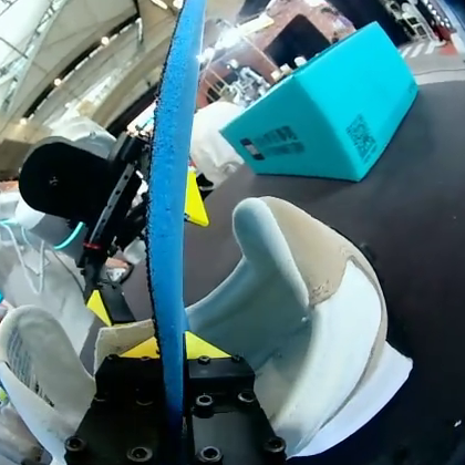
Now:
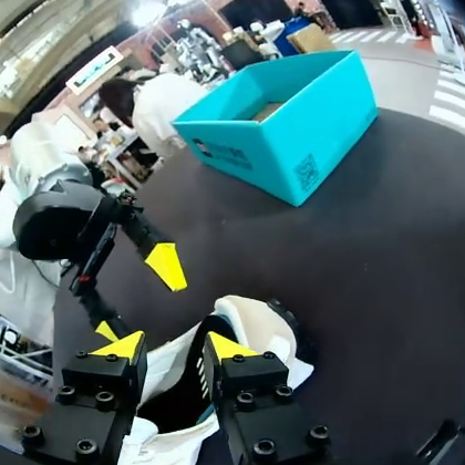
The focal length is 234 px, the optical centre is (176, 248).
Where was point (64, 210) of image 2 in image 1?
[72, 149]
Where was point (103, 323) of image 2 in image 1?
[95, 294]
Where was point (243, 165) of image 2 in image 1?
[294, 149]
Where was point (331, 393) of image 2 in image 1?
[444, 406]
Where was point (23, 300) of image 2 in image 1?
[60, 313]
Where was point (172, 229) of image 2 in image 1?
[221, 235]
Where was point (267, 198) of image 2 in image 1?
[325, 183]
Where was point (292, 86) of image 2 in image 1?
hidden
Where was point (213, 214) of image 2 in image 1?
hidden
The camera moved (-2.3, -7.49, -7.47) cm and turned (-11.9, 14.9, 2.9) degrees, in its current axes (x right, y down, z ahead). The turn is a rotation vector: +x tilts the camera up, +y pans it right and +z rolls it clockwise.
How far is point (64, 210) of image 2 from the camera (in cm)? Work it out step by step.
In image 1: (72, 149)
Lens distortion: too large to triangulate
Depth by eye ≈ 19.4 cm
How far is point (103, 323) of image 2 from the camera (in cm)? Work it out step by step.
In image 1: (95, 294)
Lens distortion: too large to triangulate
Depth by eye ≈ 22.4 cm
